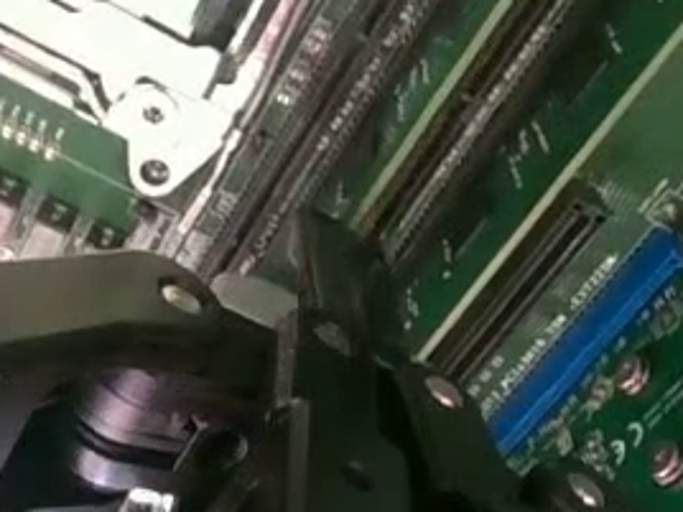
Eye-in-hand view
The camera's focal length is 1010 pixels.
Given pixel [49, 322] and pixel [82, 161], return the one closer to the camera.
Pixel [49, 322].
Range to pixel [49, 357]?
98 mm.
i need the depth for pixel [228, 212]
186 mm.
